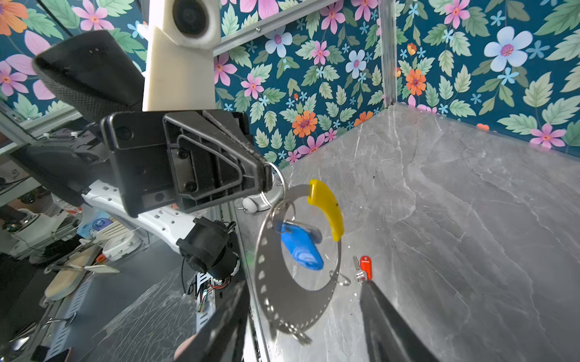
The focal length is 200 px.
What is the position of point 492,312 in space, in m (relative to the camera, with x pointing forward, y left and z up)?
(0.299, -0.275, -0.191)

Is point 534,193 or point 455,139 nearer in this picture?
point 534,193

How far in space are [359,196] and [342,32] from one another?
0.514m

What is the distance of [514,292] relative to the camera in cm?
30.7

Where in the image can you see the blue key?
(301, 251)

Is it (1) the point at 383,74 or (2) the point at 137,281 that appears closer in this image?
(2) the point at 137,281

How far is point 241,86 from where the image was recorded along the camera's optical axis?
24.52 inches

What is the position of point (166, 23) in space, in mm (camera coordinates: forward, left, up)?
(118, 80, 82)

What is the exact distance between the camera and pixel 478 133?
0.559 meters

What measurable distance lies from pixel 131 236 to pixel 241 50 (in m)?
0.619

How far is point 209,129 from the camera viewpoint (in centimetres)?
12.3

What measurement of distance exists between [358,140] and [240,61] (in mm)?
439

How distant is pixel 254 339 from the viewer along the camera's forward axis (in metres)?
0.369

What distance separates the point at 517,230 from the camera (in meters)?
0.363

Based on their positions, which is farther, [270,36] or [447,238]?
[270,36]

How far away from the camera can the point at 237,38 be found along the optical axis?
545 mm

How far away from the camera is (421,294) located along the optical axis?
341mm

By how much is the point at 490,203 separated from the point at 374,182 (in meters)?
0.234
